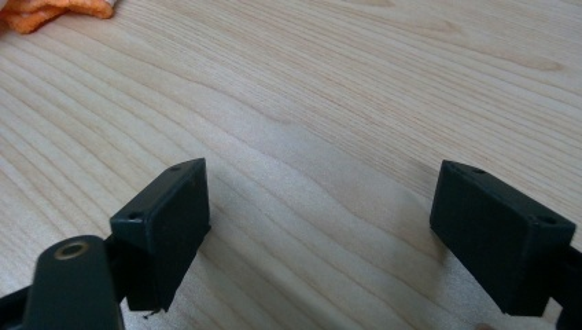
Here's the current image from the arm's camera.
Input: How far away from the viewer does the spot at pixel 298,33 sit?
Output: 14.7 cm
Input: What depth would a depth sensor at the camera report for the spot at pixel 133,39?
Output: 14.6 cm
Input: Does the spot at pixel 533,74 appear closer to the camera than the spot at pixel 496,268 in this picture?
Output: Nope
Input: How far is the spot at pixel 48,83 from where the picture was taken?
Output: 13.3 cm
